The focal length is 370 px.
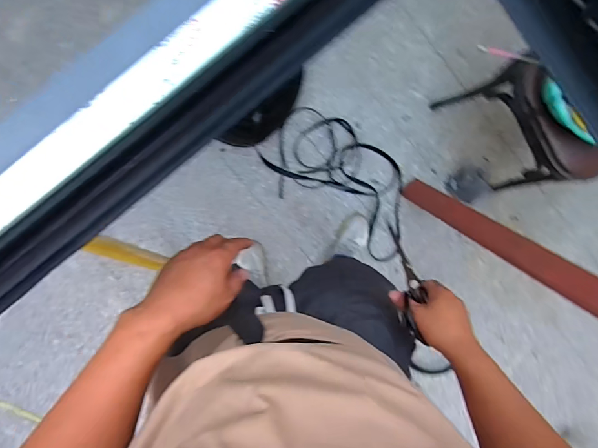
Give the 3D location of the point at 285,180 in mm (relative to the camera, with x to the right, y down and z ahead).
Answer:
(-53, -165, 1412)

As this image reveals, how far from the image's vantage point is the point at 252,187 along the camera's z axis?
1404 mm

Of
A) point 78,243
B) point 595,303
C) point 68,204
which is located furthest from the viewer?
point 595,303

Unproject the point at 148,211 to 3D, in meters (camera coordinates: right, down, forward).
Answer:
(-0.564, -0.047, 1.392)

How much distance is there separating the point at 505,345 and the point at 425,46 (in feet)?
4.184

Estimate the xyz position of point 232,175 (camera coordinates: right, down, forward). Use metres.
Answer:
(-0.247, -0.182, 1.389)

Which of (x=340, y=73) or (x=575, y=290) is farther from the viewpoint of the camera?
(x=340, y=73)

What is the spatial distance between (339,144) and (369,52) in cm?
35.6

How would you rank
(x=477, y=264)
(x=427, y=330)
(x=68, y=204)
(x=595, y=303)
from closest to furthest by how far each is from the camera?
1. (x=68, y=204)
2. (x=427, y=330)
3. (x=595, y=303)
4. (x=477, y=264)

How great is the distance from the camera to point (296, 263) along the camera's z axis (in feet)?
4.683

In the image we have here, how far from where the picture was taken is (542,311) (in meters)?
1.592

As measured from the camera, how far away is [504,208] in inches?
60.17

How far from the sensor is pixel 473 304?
60.84 inches

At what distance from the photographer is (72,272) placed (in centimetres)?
138.5

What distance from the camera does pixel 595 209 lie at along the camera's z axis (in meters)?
1.444

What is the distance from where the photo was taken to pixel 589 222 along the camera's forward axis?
4.933 ft

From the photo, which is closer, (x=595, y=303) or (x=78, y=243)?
(x=78, y=243)

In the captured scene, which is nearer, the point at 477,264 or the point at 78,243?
the point at 78,243

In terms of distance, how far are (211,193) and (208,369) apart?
110.9cm

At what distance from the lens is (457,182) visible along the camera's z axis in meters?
1.447

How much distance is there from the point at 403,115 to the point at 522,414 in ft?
4.055

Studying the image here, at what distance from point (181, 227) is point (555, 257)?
121.4 cm

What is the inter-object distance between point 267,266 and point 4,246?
1.187m
